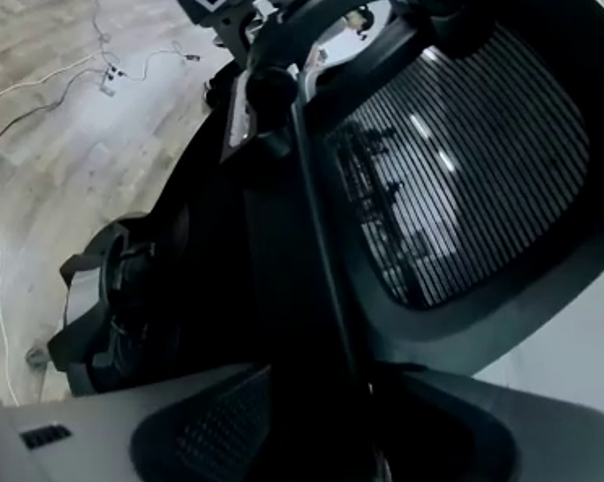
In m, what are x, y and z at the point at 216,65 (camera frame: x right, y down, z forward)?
(-0.953, -1.906, 2.286)

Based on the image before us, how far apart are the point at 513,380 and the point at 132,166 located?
6351 mm

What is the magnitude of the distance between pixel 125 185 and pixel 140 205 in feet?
0.390

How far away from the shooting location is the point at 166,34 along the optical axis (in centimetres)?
164.7

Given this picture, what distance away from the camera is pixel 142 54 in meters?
1.341

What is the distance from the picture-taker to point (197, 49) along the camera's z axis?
203.6cm

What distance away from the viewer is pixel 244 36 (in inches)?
8.54

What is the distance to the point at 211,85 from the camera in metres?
1.995

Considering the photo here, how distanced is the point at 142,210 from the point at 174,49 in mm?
1678

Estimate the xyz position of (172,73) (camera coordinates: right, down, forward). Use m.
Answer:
(-1.032, -1.309, 1.603)

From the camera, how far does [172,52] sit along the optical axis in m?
1.678

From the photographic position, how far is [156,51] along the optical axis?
1492 millimetres

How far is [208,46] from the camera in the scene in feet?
7.412

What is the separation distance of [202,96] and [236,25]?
2.123 m

